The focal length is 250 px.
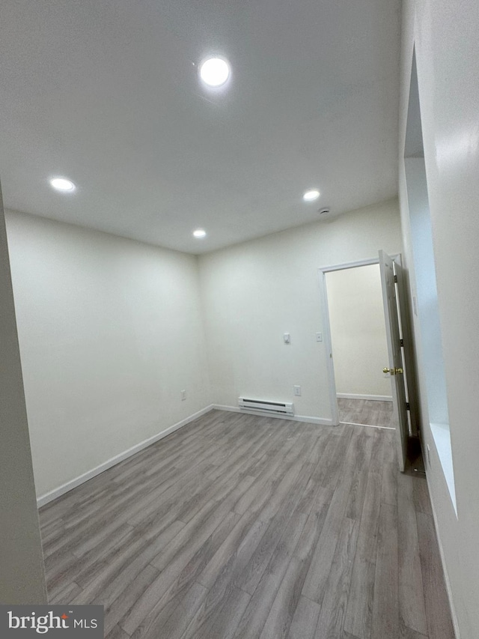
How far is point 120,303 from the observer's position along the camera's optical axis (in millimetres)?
2982

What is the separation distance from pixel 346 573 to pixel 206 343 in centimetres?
327

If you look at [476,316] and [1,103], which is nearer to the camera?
[476,316]

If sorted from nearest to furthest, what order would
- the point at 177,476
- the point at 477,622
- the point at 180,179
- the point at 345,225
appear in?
the point at 477,622 → the point at 180,179 → the point at 177,476 → the point at 345,225

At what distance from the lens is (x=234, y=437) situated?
309cm

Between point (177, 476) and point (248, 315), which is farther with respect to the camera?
point (248, 315)

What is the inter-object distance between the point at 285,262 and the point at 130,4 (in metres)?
2.76

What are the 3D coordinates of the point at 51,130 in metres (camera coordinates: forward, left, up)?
(1.40, 1.07, 1.07)

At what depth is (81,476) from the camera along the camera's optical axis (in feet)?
8.04

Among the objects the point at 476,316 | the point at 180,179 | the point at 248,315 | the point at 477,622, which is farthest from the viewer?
the point at 248,315

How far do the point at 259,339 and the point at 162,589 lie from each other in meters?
2.75

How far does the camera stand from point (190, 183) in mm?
2061

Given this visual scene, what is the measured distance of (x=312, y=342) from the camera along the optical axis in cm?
328

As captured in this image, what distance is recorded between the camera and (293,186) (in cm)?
228

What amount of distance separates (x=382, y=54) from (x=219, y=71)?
0.77 metres

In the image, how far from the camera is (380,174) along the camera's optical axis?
87.0 inches

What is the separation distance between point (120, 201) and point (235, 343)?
8.09 ft

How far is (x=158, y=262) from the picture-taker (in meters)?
3.50

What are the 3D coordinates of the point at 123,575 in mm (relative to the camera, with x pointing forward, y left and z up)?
(1449, 687, -1510)

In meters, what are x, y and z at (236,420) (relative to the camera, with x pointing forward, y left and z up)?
(3.64, 0.04, -1.50)

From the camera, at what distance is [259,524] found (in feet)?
5.65

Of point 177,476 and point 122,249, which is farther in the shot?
point 122,249

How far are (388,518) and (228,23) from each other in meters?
2.83
